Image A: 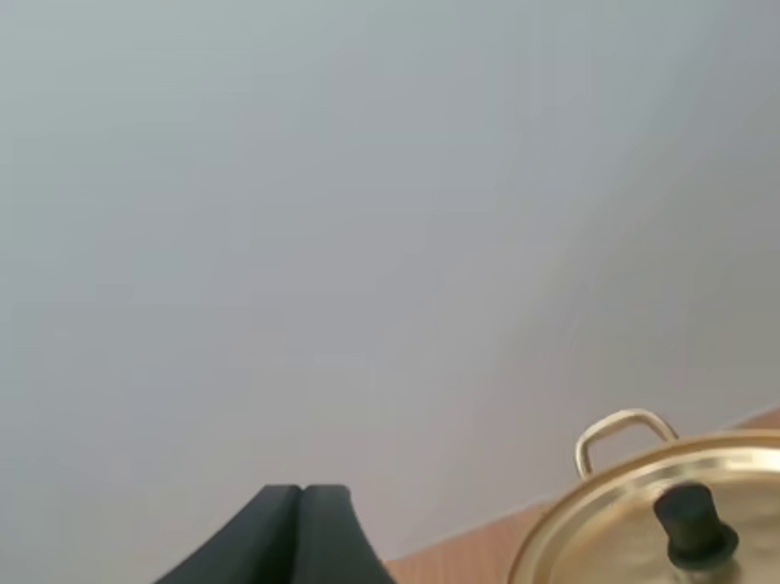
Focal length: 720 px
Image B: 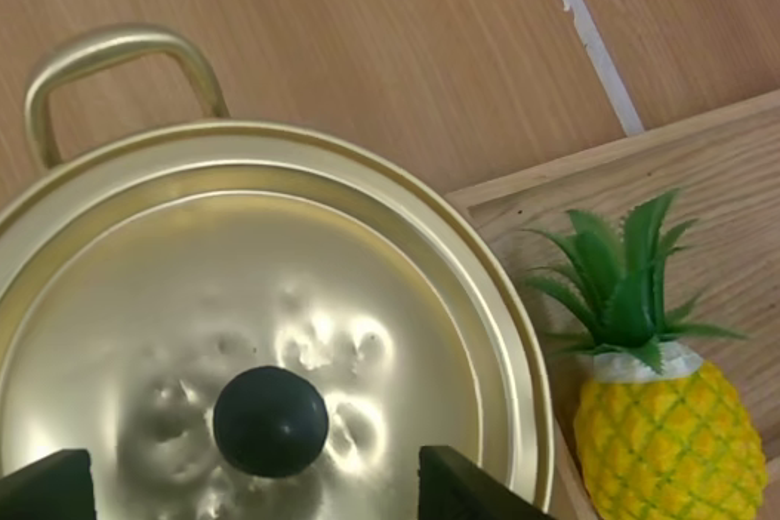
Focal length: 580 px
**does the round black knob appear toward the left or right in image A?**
right

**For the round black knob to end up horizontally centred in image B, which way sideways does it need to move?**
right

